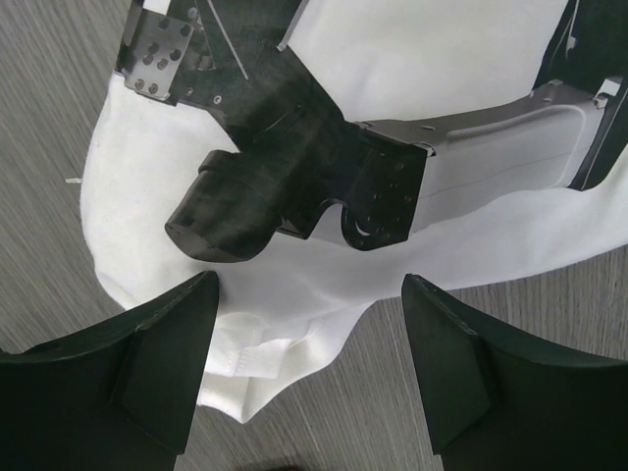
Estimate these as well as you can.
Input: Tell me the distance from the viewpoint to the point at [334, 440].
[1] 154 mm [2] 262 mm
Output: [2] 262 mm
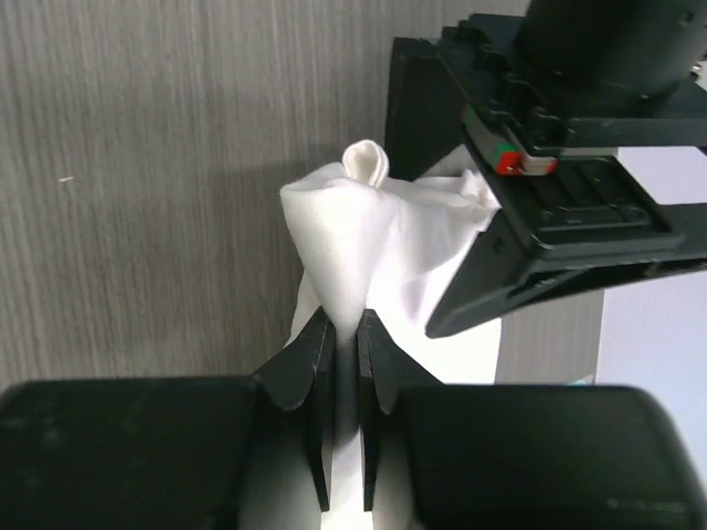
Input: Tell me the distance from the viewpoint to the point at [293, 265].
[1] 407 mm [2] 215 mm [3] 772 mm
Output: [2] 215 mm
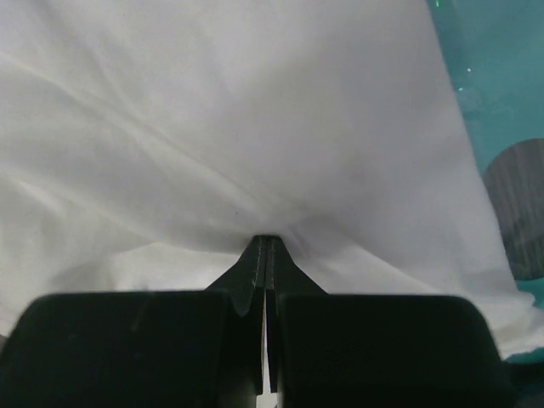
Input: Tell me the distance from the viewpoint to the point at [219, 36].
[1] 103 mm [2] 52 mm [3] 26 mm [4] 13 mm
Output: [1] 103 mm
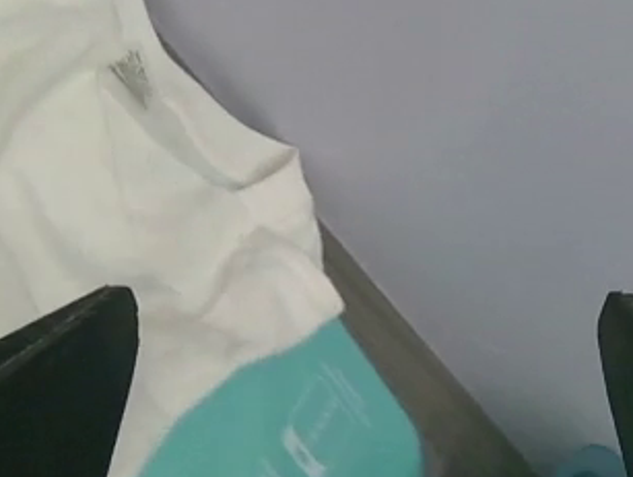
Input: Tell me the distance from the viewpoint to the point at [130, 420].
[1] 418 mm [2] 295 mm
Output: [2] 295 mm
